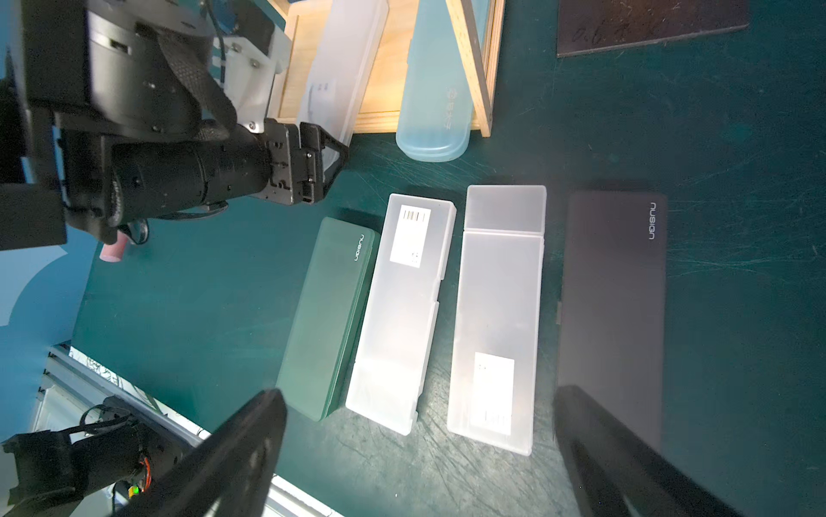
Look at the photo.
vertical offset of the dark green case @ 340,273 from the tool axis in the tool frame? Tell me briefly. It's 7.9 centimeters down in the gripper's frame.
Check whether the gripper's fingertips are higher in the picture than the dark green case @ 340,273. No.
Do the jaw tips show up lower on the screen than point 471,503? No.
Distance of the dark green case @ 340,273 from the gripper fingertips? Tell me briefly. 24.1 centimeters away.
